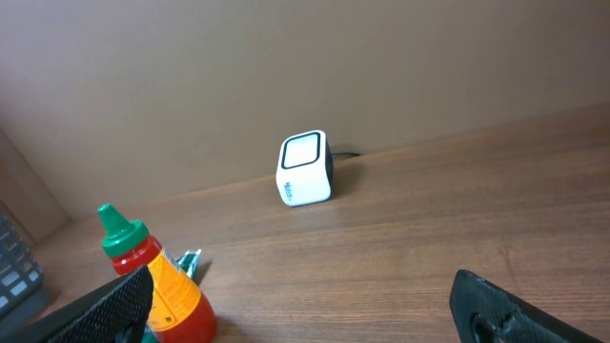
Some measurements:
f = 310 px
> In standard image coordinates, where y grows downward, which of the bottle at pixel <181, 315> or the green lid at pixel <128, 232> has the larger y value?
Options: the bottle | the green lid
the bottle
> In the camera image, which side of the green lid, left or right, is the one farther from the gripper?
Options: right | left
left
